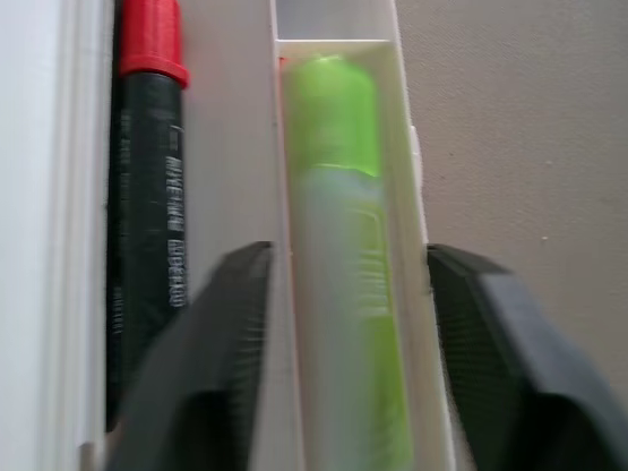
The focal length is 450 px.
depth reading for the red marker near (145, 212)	11.2 centimetres
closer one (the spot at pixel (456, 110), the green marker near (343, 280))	the green marker near (343, 280)
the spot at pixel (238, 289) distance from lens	7.8 centimetres
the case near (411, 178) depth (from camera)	13.6 centimetres
